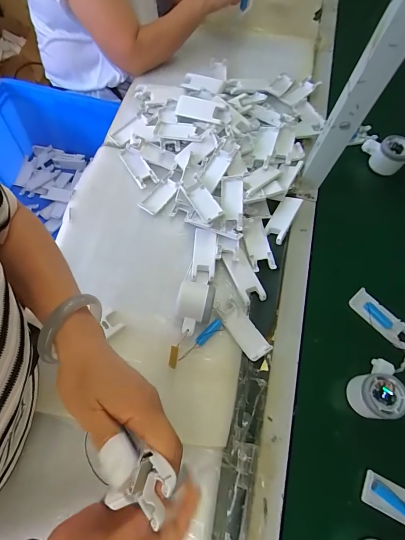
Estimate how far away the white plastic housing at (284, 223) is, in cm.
56.2
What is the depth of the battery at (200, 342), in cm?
46.8
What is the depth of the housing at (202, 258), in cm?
53.4
